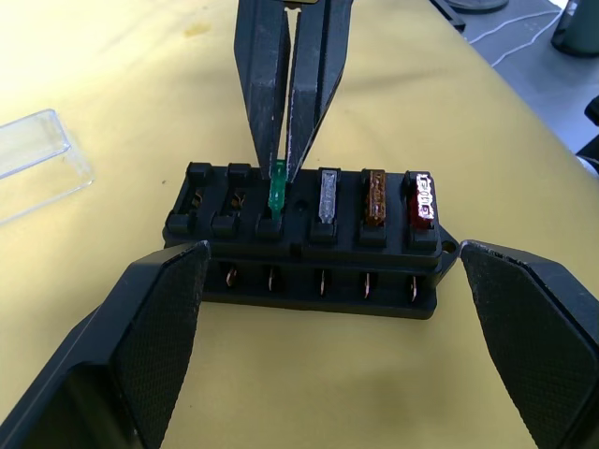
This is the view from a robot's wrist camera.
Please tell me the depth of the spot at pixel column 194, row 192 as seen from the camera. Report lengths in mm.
139 millimeters, roughly.

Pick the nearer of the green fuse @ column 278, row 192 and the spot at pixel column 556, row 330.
The spot at pixel column 556, row 330 is closer.

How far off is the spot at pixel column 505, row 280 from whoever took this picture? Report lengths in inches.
I'd estimate 3.1 inches.

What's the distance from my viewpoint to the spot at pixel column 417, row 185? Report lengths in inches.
That's 4.9 inches.

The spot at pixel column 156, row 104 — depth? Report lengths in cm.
Around 21.5 centimeters.

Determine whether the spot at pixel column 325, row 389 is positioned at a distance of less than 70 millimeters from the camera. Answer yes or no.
No

